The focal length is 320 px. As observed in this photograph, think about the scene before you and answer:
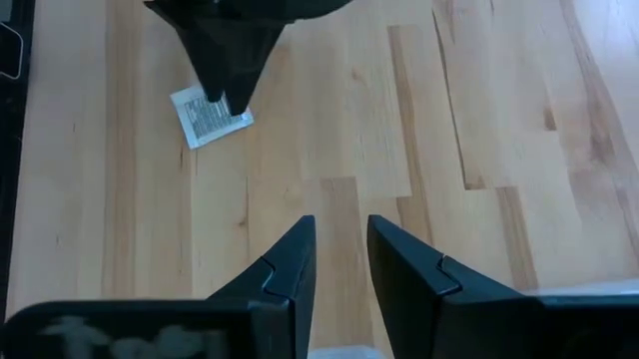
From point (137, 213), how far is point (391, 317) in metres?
0.238

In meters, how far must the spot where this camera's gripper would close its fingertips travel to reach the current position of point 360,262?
0.152

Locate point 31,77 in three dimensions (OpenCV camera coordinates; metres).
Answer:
(-0.250, -0.088, 0.281)

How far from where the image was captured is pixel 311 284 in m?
0.082

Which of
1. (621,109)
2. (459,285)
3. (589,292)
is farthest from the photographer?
(621,109)

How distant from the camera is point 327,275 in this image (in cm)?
24.9

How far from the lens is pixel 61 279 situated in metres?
0.248

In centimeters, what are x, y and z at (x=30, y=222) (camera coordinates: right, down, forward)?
(-22.8, 3.6, 25.6)

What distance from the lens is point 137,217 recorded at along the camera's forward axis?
0.845 ft

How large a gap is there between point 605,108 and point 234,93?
0.309 meters

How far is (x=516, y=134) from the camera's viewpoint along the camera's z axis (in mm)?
272

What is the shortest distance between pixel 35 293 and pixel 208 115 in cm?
18.9

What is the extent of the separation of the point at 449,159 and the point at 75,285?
311 millimetres

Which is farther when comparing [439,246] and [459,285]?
[439,246]

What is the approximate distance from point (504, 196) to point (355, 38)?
18.5cm

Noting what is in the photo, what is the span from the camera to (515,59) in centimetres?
28.6

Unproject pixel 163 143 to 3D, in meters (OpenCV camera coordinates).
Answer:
(-0.129, -0.029, 0.270)

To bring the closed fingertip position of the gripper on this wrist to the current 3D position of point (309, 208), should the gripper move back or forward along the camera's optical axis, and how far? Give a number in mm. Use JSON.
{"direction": "forward", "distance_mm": 150}

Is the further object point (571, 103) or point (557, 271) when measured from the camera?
point (571, 103)

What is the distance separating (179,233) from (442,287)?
23.5 centimetres

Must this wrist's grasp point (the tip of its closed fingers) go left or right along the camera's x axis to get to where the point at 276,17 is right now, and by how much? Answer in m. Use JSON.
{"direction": "left", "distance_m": 0.030}

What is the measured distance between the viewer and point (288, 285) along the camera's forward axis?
6.2cm

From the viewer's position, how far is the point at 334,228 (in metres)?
0.257

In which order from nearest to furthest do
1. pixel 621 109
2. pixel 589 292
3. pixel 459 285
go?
pixel 459 285 → pixel 589 292 → pixel 621 109

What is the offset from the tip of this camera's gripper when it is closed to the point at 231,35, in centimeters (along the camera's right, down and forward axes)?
(-6.1, -10.2, 8.1)

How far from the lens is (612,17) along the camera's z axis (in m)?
0.294
